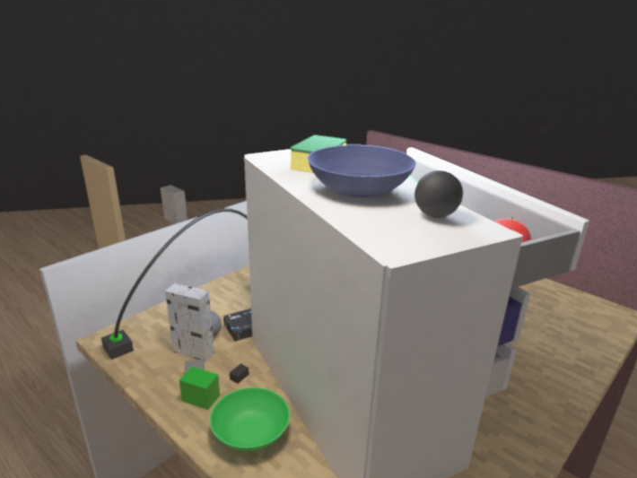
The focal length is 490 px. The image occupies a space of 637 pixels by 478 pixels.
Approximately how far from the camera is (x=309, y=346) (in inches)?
32.55

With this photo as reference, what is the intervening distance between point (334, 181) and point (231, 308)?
2.134ft

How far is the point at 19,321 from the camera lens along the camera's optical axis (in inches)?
88.39

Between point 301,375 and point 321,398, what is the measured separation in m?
0.082

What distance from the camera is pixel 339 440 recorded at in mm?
782

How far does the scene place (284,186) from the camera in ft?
2.631

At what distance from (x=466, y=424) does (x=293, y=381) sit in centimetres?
32.0

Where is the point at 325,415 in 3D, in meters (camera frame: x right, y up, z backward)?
(0.011, -0.296, -0.818)

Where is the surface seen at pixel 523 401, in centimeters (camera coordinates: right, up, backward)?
(41.4, -32.9, -99.4)

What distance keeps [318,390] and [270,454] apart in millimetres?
156

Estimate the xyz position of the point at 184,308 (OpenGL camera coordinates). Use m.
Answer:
(-0.283, -0.146, -1.030)

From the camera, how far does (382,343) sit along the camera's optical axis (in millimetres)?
611

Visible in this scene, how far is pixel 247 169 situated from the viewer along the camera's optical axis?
95.0 cm

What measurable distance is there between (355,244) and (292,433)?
0.463m

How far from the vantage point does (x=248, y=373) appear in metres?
1.037

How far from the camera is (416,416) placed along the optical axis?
709 millimetres

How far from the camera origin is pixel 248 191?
0.964m

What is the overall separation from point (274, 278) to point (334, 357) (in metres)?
0.236
